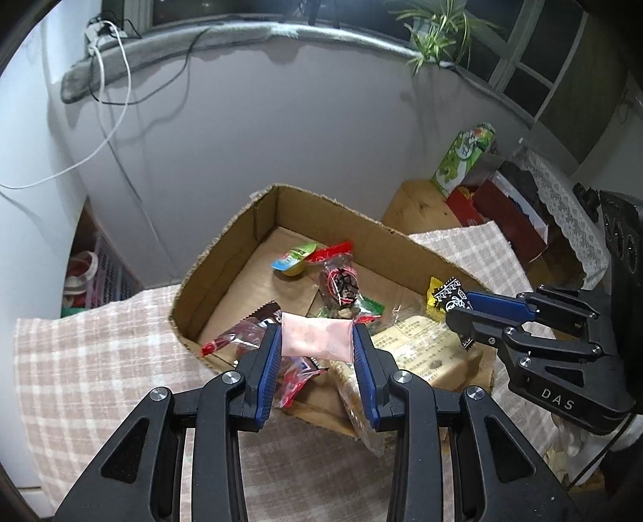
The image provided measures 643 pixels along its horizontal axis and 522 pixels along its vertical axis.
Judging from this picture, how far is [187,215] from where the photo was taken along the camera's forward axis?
61.0 cm

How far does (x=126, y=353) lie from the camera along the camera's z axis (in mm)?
170

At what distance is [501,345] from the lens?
0.342ft

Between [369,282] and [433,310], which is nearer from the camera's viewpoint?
[433,310]

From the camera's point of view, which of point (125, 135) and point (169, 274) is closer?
point (125, 135)

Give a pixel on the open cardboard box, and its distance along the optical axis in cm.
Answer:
(225, 257), 20.3 cm

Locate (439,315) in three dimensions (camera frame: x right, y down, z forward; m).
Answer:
(0.116, 0.046, 0.212)

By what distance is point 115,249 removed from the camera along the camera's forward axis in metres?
0.585

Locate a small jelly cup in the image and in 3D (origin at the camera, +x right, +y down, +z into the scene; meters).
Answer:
(293,261), at (-0.021, -0.005, 0.219)

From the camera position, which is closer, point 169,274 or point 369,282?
point 369,282

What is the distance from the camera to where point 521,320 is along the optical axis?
126 mm

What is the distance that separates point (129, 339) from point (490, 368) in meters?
0.335

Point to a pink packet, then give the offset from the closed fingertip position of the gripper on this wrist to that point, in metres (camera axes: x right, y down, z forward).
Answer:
(317, 335), offset (0.000, -0.001, -0.012)

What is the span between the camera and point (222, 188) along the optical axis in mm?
583

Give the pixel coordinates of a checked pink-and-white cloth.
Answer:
(93, 345)

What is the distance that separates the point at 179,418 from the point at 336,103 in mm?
601

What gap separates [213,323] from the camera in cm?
20.3

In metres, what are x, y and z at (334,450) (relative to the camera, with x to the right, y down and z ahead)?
(0.015, 0.159, 0.170)

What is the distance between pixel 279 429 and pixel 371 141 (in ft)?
2.199

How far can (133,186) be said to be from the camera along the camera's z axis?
45.7cm

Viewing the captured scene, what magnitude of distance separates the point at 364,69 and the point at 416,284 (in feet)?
1.572
